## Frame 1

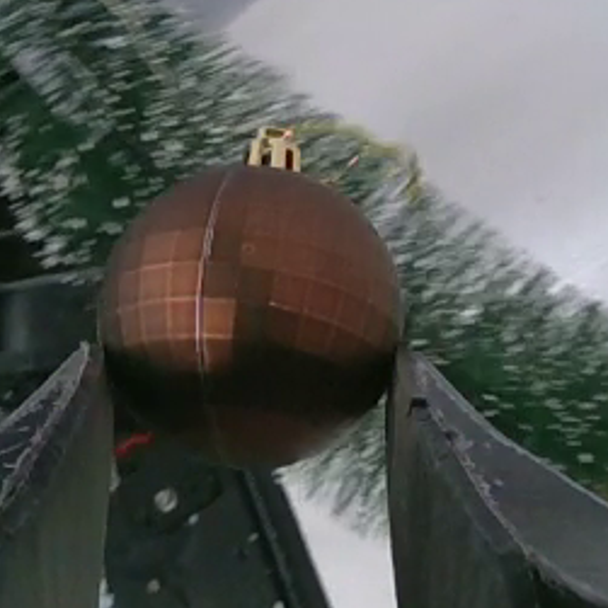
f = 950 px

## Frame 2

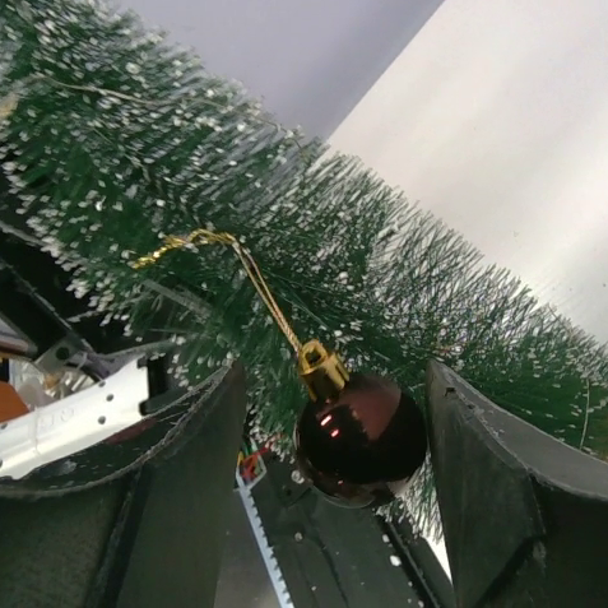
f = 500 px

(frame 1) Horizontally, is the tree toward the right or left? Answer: left
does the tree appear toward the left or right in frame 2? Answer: left
